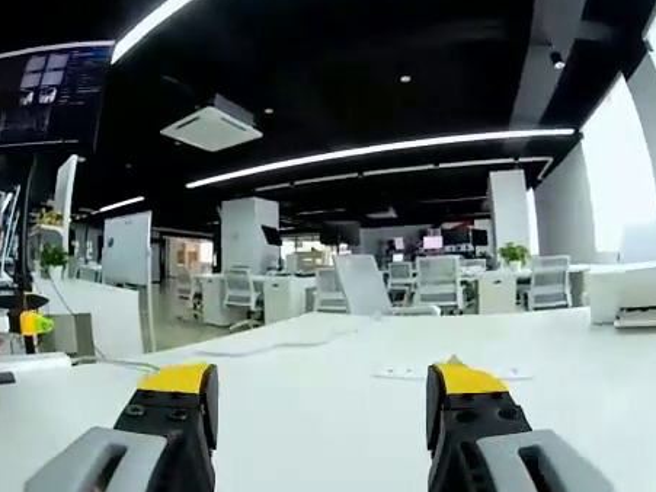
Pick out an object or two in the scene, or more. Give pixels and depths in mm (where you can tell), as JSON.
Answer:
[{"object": "white printer", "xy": [649, 290]}, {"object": "thin flat white strip", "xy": [405, 374], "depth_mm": 501}, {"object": "white oblong block", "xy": [21, 369]}]

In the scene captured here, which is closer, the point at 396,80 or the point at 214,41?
the point at 214,41

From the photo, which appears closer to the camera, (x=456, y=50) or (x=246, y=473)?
(x=246, y=473)

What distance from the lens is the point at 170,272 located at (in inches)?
183.22

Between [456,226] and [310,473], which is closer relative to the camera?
[310,473]

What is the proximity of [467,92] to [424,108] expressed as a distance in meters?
0.599

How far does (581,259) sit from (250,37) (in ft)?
16.869

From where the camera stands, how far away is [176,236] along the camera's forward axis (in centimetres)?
480.3

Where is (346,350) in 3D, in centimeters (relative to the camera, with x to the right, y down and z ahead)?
(4.5, 24.5, 69.2)

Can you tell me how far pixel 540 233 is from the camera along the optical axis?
16.109ft

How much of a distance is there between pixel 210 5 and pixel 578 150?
196.18 inches

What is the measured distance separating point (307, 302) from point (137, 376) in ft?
12.017

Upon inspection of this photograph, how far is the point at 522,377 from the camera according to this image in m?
0.398

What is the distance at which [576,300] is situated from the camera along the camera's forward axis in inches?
93.35

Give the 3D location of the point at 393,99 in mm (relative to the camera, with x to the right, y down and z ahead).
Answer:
(747, -1639, 3119)

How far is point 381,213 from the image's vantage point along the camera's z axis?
17.515 feet

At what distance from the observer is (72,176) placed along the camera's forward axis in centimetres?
237.4

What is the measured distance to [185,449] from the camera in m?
0.060
